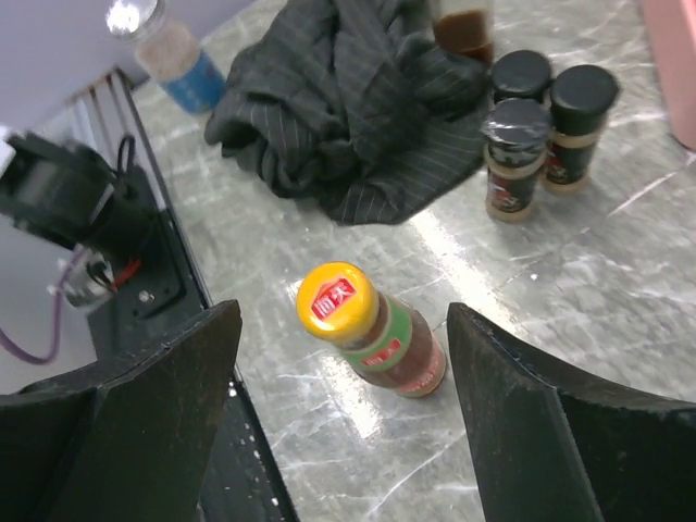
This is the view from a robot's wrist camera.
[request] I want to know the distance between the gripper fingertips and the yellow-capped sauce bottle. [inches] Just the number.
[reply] 2.1
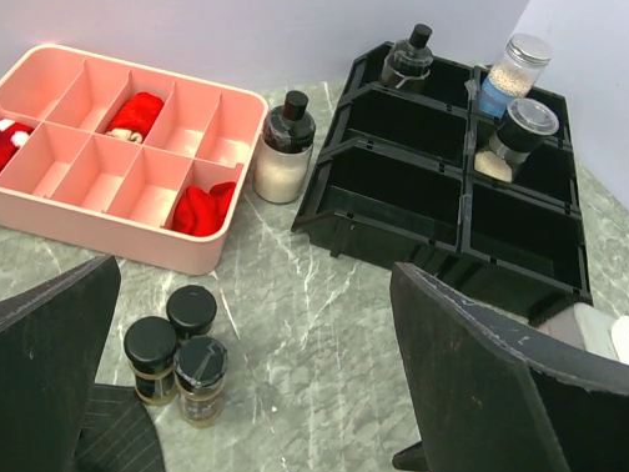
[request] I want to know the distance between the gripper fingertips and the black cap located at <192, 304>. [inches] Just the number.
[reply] 10.3
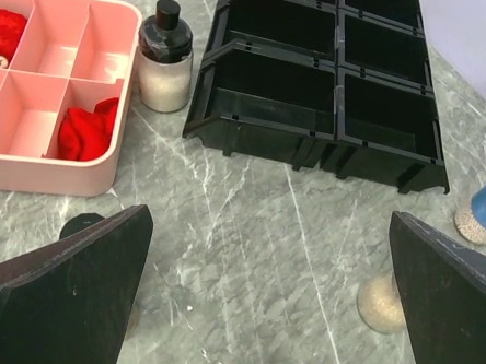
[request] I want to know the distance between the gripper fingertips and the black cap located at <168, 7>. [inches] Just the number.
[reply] 14.6
